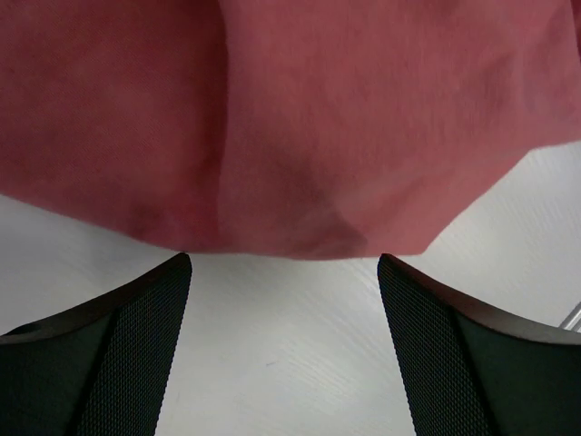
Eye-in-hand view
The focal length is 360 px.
farther from lens, the surface at (393,273) or the surface at (417,418): The surface at (393,273)
distance from the surface at (14,309) to the surface at (359,398): 0.20 meters
closer to camera (the surface at (14,309) vs the surface at (359,398)): The surface at (14,309)
